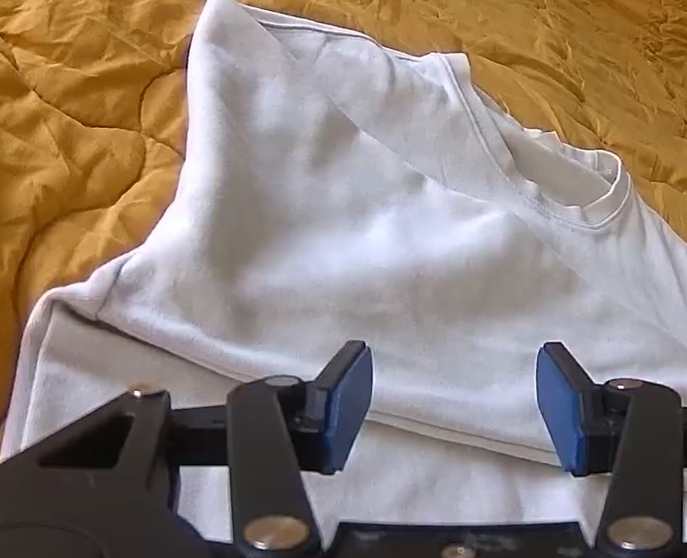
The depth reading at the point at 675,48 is 49 in.
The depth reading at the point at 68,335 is 7 in.
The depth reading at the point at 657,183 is 23 in.
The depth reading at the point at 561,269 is 14 in.
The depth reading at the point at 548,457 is 10 in.
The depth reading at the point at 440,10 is 22 in.
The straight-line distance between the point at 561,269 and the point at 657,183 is 12 in.
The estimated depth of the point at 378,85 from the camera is 14 in.
